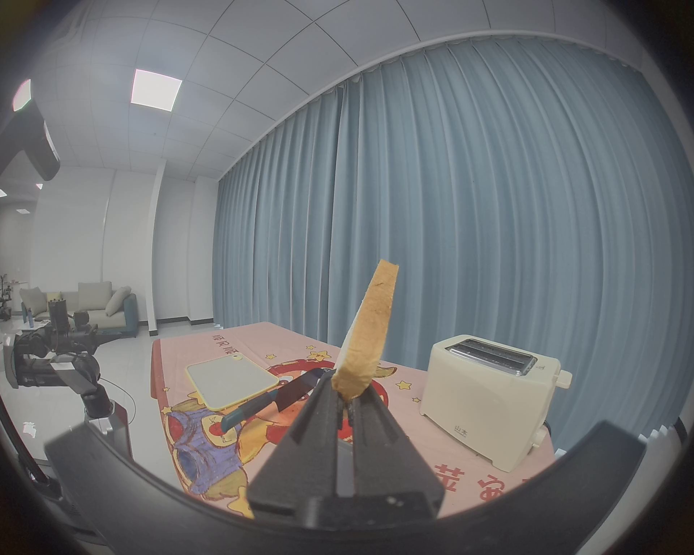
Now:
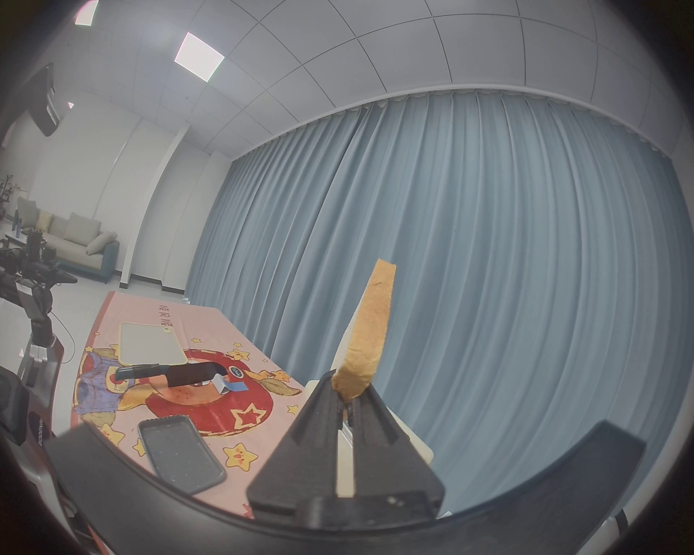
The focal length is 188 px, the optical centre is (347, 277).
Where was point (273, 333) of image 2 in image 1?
[323, 330]
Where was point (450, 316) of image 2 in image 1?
[494, 262]
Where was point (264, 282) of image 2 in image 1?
[297, 284]
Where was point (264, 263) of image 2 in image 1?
[291, 266]
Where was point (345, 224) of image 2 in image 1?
[364, 203]
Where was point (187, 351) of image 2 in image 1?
[271, 370]
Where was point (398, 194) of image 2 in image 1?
[409, 161]
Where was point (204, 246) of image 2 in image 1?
[219, 270]
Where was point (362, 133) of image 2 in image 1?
[348, 112]
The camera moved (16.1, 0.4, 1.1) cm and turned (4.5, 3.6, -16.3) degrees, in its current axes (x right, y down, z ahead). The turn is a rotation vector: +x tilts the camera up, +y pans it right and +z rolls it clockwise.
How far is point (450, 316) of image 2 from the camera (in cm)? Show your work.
Same point in image 1: (494, 262)
Lens distortion: too large to triangulate
Estimated depth ~ 74.7 cm
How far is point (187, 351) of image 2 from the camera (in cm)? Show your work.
Same point in image 1: (271, 370)
Lens distortion: too large to triangulate
Estimated depth ~ 43.6 cm
